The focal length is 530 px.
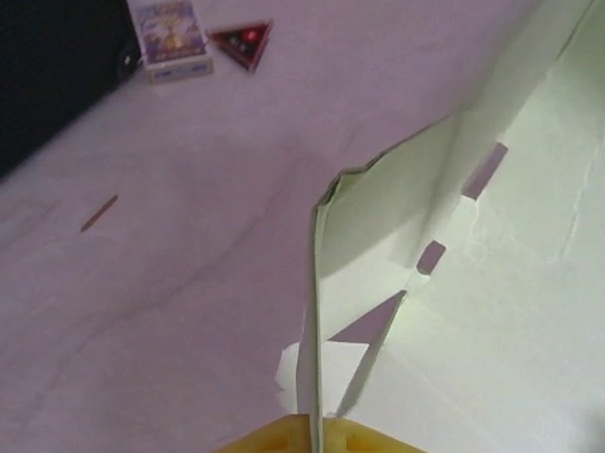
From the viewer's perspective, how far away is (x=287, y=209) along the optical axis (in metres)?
0.419

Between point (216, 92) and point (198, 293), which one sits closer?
point (198, 293)

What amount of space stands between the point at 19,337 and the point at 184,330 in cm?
11.1

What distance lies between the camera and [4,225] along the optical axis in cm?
40.1

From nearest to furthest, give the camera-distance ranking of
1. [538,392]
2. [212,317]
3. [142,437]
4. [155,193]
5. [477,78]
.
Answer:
1. [538,392]
2. [142,437]
3. [212,317]
4. [155,193]
5. [477,78]

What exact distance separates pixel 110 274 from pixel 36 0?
19.0cm

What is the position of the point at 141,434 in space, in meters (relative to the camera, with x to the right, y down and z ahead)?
(-0.101, 0.131, 0.325)

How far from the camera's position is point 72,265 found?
15.19 inches

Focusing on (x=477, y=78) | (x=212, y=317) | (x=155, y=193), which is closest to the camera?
(x=212, y=317)

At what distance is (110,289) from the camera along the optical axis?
14.85 inches

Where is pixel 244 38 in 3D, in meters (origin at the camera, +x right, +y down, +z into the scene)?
(-0.055, -0.180, 0.511)

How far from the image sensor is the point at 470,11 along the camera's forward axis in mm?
560

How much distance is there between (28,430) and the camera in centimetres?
32.4

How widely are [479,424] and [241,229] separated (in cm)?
25.0

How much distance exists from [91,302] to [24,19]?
0.195 meters

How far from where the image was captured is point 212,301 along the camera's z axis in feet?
1.230

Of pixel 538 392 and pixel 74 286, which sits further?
pixel 74 286

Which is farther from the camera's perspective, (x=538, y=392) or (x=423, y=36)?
(x=423, y=36)

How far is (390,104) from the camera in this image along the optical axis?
483 mm

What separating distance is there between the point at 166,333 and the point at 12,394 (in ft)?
0.338

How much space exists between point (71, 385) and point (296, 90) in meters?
0.309

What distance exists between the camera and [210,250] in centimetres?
39.6

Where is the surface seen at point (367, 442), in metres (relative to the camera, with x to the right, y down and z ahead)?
(0.010, 0.033, 0.079)
